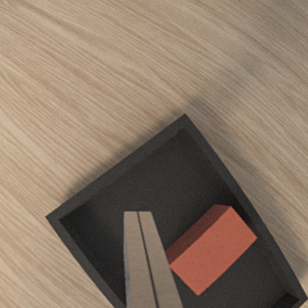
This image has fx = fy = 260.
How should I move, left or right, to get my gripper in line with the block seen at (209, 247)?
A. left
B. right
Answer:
B
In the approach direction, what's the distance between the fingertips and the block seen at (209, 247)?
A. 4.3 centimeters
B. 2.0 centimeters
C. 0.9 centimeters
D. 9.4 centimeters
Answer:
A
